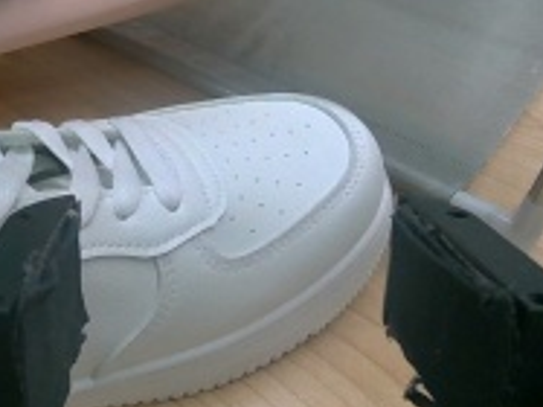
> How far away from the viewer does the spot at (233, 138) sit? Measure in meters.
0.213 m.
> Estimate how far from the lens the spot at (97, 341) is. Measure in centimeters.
17.4 cm.
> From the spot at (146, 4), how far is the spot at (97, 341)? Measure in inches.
6.6 in.
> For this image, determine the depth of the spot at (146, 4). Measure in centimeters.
27.9 cm.
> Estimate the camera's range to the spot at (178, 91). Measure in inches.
12.8 in.
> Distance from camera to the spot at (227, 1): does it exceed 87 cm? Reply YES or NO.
NO.
